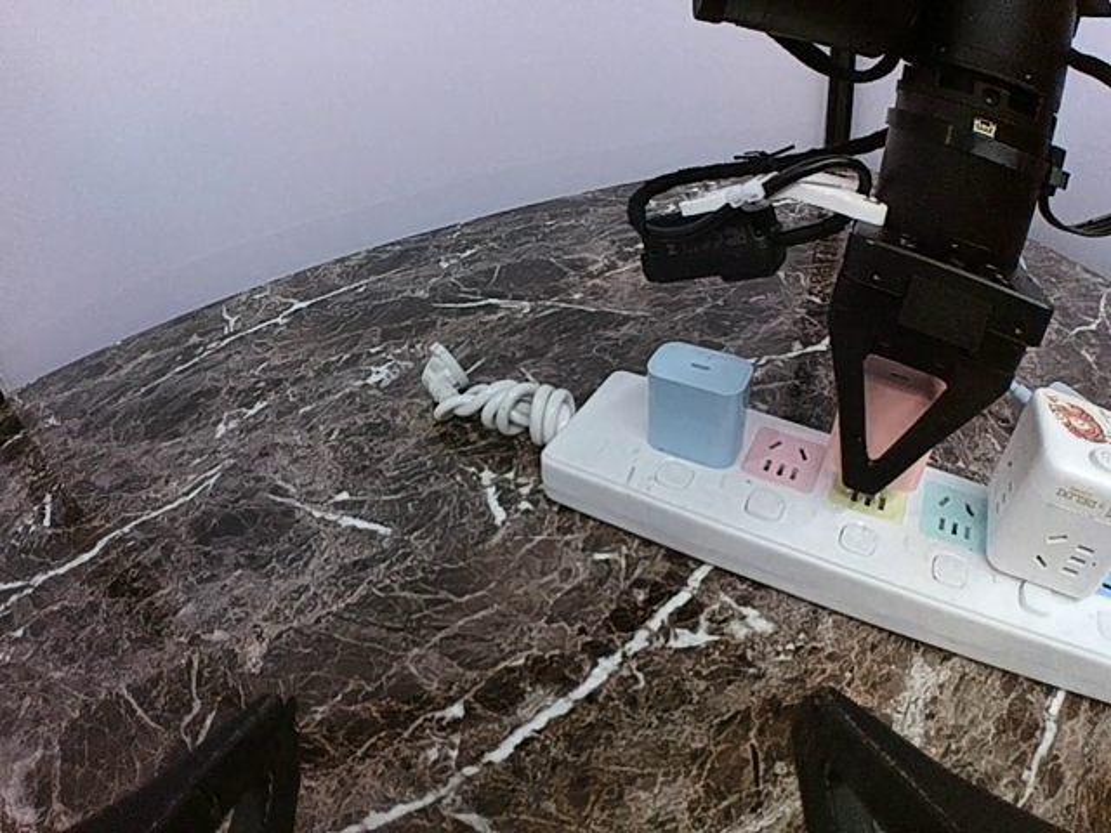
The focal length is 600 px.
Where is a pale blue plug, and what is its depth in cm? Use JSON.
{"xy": [700, 386], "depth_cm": 23.1}
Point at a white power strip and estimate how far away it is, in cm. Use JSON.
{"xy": [865, 564], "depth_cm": 20.2}
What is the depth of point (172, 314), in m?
0.542
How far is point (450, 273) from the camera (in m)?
0.503
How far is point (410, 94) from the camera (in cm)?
53.6
